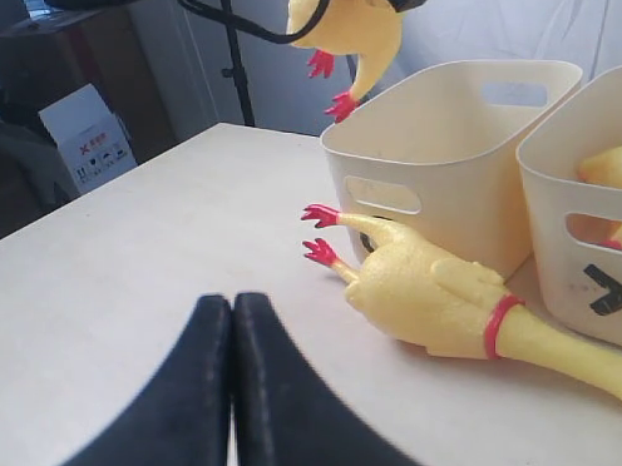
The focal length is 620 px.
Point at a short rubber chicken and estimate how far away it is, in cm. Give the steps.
Position in the image: (439, 302)
Opposite edges: (446, 356), (491, 269)
Size in the image = √((491 − 446)² + (356 − 269)²) = 98 px
True size ≈ 7.6 cm
Depth = focal length × true size / size in the image = 620 × 7.6 / 98 = 48.1 cm
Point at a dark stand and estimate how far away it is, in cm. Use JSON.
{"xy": [236, 73], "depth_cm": 125.1}
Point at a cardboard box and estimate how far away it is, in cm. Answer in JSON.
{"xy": [85, 152], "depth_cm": 203.6}
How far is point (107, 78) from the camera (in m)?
2.244
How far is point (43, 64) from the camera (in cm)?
227.7
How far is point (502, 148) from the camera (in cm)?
49.5
